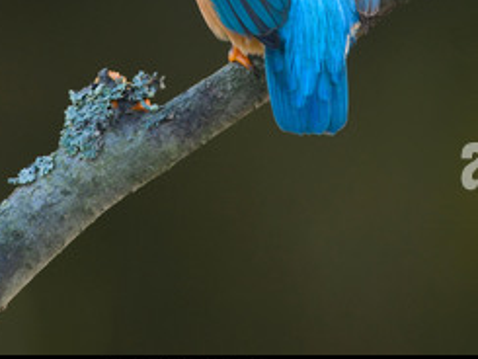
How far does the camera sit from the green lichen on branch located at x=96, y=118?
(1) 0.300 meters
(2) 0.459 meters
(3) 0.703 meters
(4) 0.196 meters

(2)

